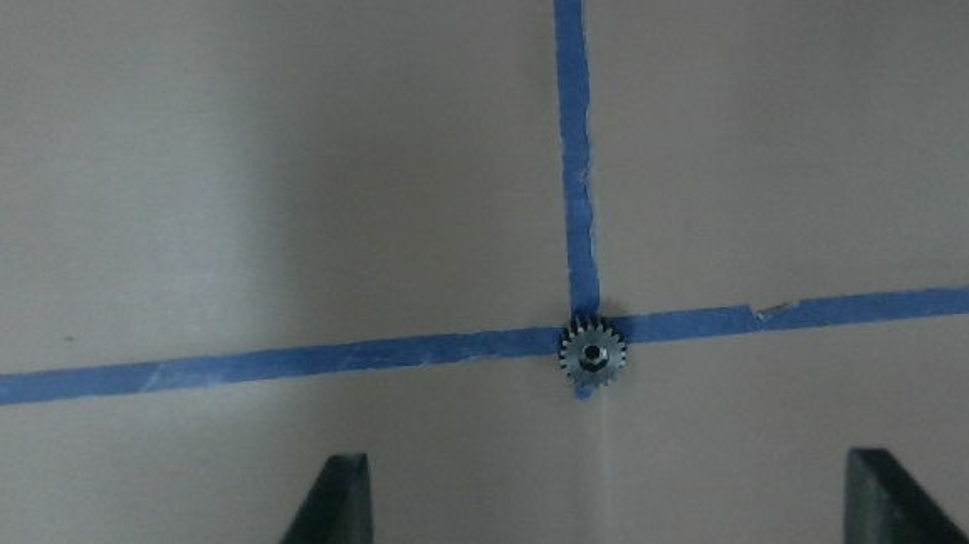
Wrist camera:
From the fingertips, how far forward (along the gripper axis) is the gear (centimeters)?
9.4
